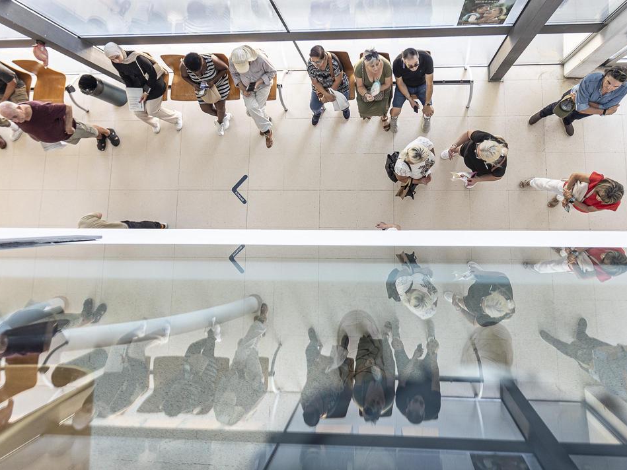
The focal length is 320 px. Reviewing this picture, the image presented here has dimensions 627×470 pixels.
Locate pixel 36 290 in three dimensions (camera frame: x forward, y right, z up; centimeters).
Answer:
(209, -189, -38)

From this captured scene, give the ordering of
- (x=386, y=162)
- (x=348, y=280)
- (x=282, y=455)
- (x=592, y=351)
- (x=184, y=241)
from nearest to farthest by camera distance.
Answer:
(x=282, y=455), (x=592, y=351), (x=348, y=280), (x=184, y=241), (x=386, y=162)

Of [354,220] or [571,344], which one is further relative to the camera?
[354,220]

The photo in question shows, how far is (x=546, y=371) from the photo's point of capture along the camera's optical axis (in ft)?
5.14

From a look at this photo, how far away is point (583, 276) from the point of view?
2216 mm

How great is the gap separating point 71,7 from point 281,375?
4.42 metres

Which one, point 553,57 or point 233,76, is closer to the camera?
point 233,76

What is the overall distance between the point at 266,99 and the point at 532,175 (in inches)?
135

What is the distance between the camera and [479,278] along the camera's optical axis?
2.26 metres

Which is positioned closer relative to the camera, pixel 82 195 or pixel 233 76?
pixel 233 76

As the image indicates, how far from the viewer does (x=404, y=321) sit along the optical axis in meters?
1.86

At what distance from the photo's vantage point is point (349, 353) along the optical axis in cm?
165

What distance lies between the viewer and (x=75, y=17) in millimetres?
3460

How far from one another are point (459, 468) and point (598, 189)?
2962 mm

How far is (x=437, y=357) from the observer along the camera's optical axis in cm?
163

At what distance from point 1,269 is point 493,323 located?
340cm

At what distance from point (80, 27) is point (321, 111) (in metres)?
2.99

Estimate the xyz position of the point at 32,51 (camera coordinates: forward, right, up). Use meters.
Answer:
(4.14, -3.82, 2.49)

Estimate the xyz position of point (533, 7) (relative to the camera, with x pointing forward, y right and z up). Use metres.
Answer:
(3.11, 2.11, 2.19)

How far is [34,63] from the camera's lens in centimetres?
353

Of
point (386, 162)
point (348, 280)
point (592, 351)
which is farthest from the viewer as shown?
point (386, 162)

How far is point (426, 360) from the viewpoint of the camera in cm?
162

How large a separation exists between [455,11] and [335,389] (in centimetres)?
383
